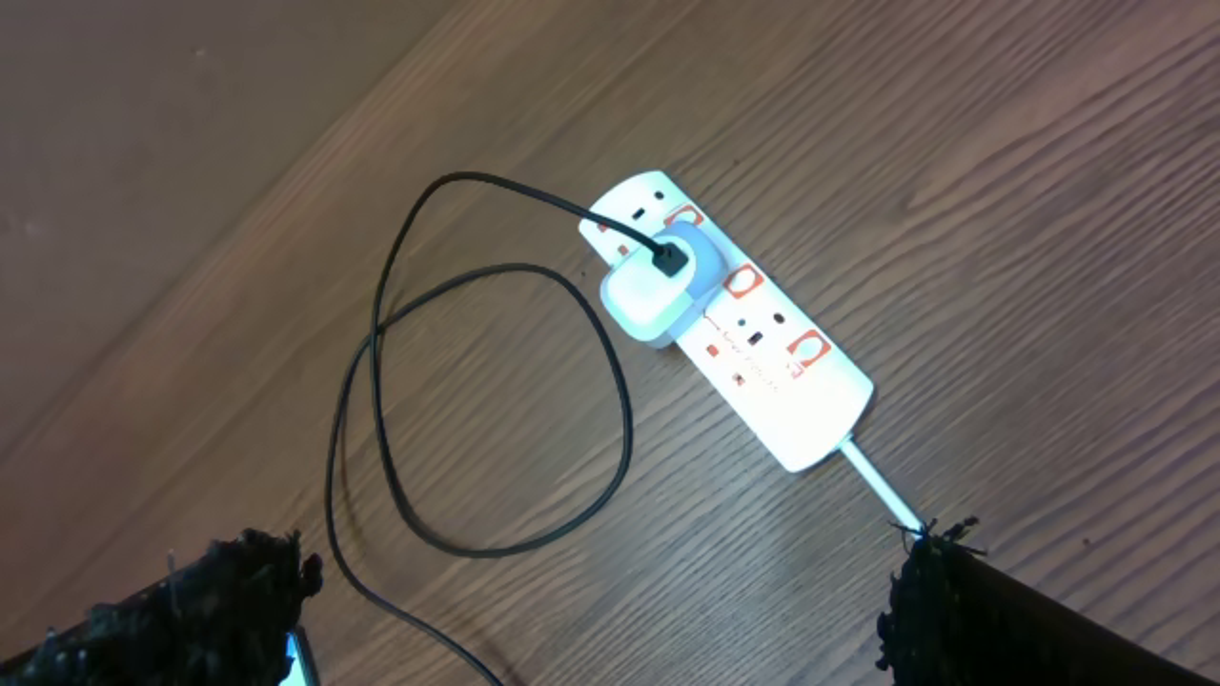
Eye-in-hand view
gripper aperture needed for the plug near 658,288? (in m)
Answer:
The plug near 658,288: about 0.067 m.
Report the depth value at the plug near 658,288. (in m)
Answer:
0.340 m or so.
